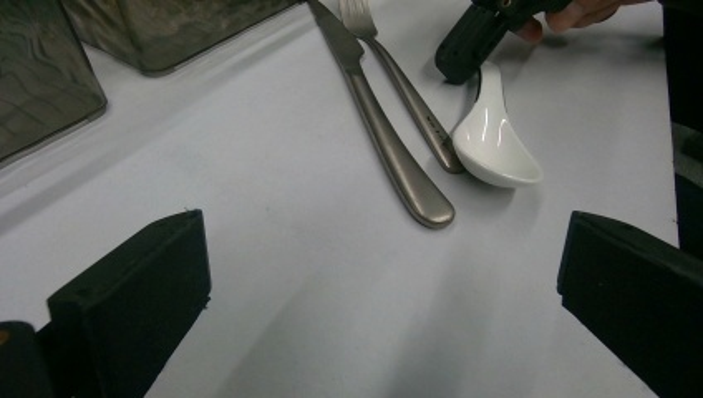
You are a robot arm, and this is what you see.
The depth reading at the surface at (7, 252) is 12.6 cm.
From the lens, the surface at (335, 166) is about 17.2 cm away.
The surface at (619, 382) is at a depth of 12.4 cm.
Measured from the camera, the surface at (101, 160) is 15.8 cm away.
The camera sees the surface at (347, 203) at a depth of 15.9 cm.
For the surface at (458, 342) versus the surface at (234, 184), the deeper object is the surface at (234, 184).
